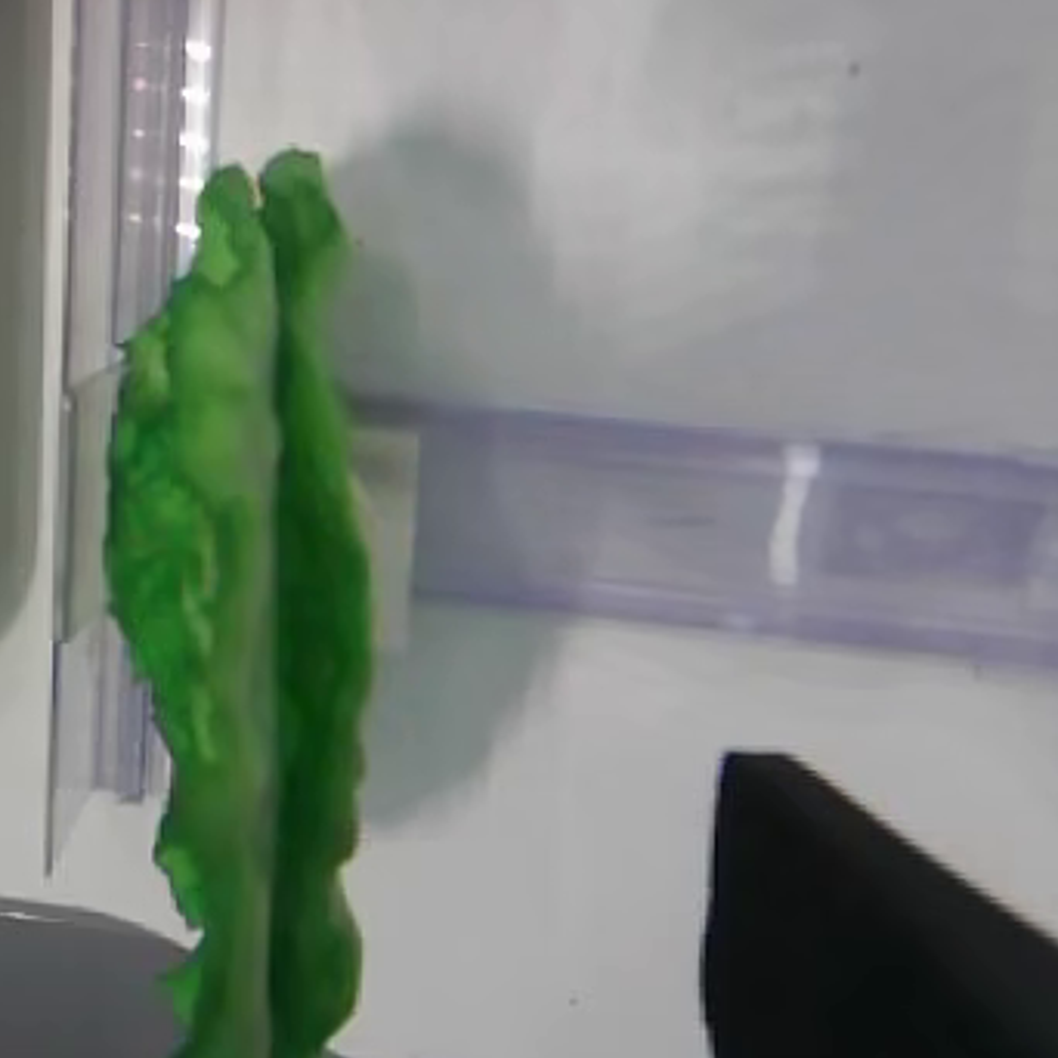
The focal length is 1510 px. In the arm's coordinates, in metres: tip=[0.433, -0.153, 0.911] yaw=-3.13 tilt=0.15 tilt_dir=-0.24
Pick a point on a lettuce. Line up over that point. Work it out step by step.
Lettuce: pixel (236, 688)
Going straight down, the gripper lands at: (377, 665)
Offset right in the picture ~ -0.010 m
Offset up in the picture ~ 0.006 m
Picture right, in the arm's axes = (cos(yaw), sin(yaw)) = (cos(-3.13), sin(-3.13)) = (-1.000, -0.012)
Picture up, in the arm's axes = (-sin(yaw), cos(yaw)) = (0.012, -1.000)
Move = offset right * picture right + offset up * picture up = -0.010 * (-1.000, -0.012) + 0.006 * (0.012, -1.000) = (0.010, -0.006) m
New position = tip + move = (0.433, -0.153) + (0.010, -0.006) = (0.443, -0.159) m
Length of the move = sqrt(0.010**2 + (-0.006)**2) = 0.012 m
Lined up already (within 0.02 m)? 0.012 < 0.02, so yes
